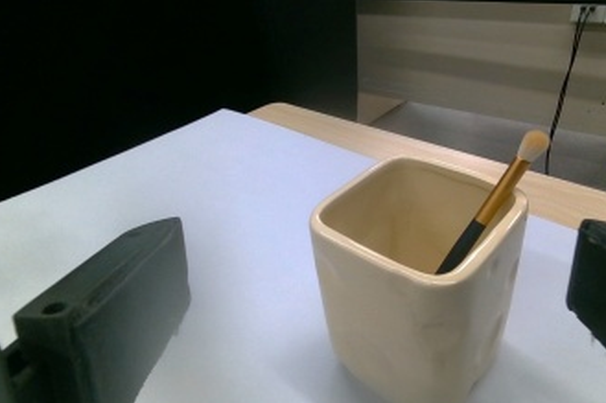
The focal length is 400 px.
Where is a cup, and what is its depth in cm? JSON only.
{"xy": [417, 308], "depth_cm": 15.6}
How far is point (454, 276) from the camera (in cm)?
14.9
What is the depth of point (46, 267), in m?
0.352
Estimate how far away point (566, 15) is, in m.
1.151
